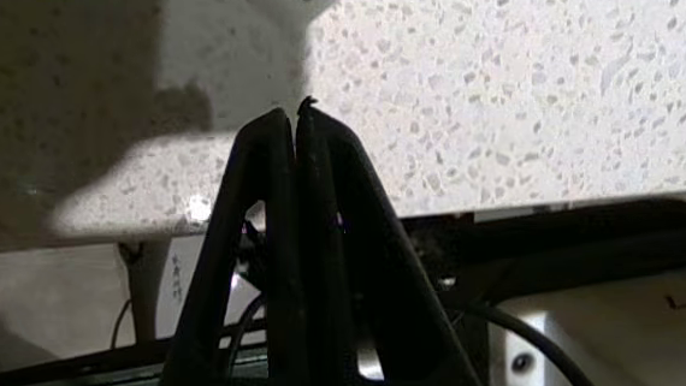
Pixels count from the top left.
The camera sees the spot at (264, 75) at a depth of 22.8 cm.
Checking the spot at (461, 287) against the spot at (449, 4), the one with less depth is the spot at (449, 4).
Out of the spot at (11, 116) and the spot at (618, 173), closest to the camera is the spot at (11, 116).
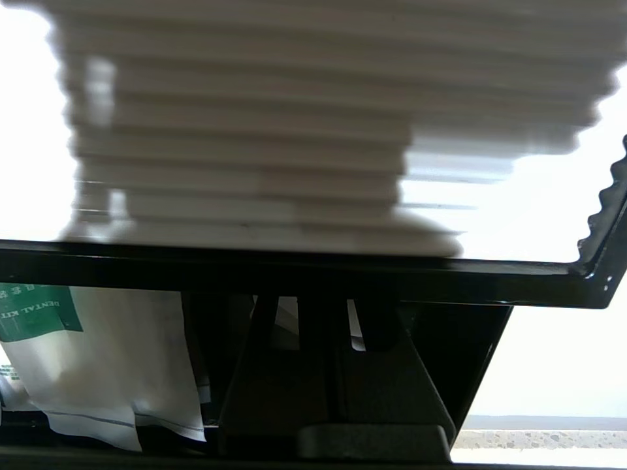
The camera sees the spot at (552, 429) at a depth of 23.0 cm.
Checking the spot at (54, 418) against the spot at (523, 428), the one with less depth is the spot at (54, 418).
Out of the spot at (192, 427) and the spot at (19, 261), closest to the camera is the spot at (19, 261).
